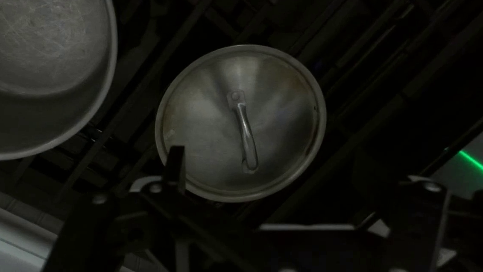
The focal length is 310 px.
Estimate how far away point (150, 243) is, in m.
0.116
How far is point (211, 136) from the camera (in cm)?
34.8
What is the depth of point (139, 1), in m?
0.291
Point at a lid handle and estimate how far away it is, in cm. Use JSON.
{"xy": [235, 97], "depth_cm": 32.5}
